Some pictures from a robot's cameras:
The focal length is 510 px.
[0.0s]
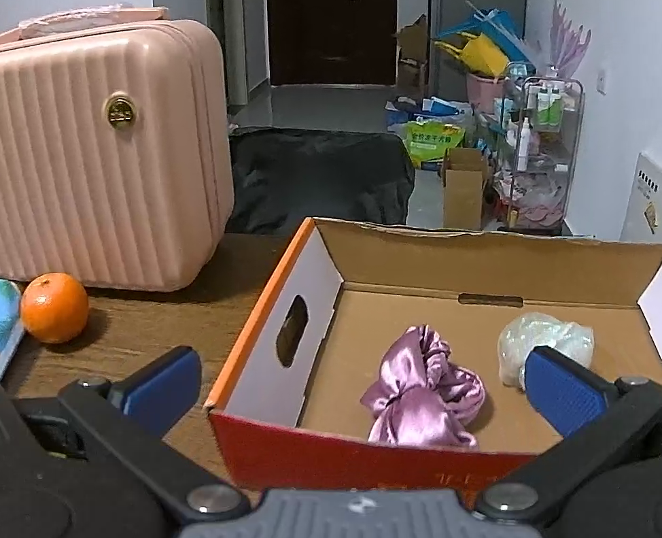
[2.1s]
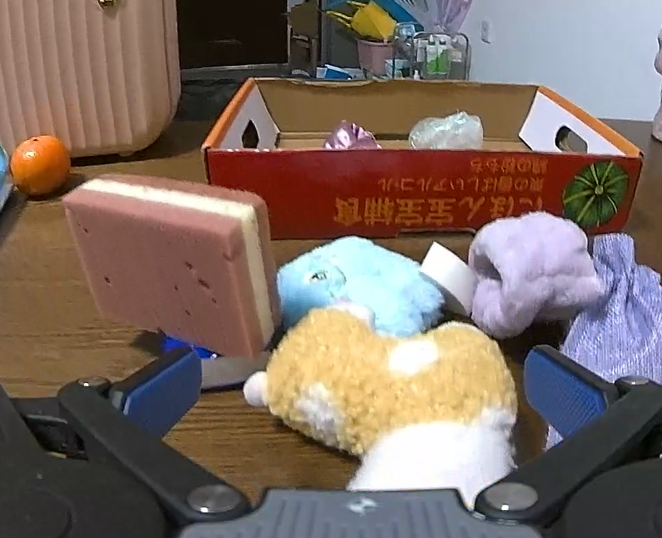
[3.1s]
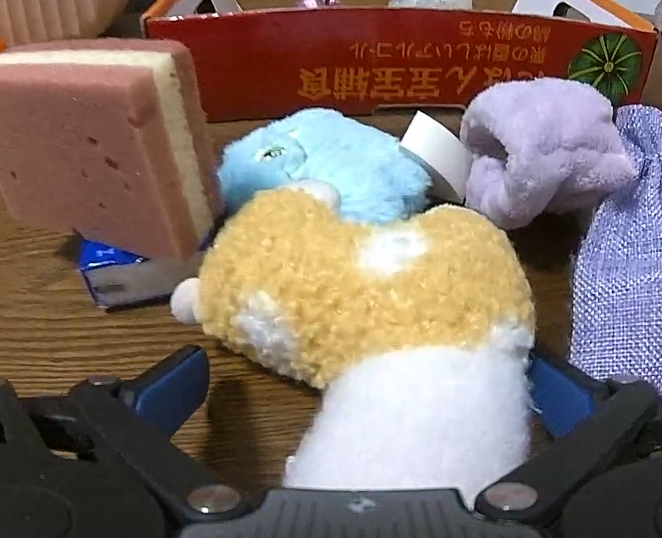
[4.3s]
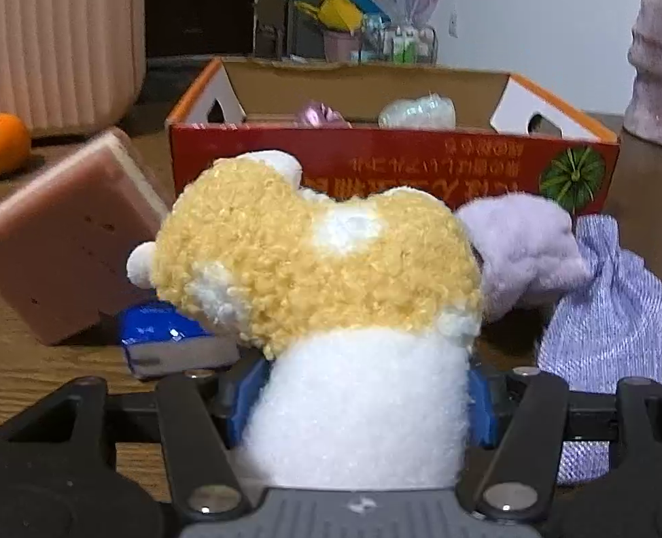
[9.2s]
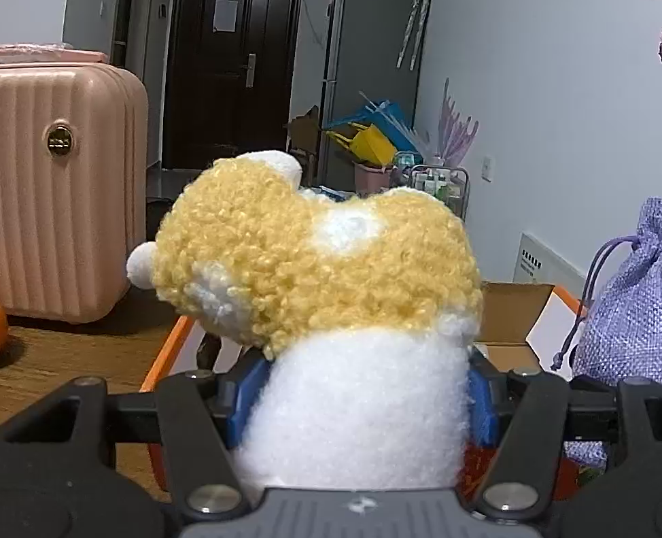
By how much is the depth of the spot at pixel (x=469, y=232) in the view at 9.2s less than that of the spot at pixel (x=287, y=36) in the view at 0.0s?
237.0 cm
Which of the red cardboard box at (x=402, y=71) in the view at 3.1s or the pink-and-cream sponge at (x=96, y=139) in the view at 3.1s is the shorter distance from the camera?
the pink-and-cream sponge
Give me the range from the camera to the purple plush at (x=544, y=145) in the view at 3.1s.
roughly 16.1 cm
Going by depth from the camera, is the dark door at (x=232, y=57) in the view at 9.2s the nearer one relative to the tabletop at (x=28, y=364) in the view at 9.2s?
no
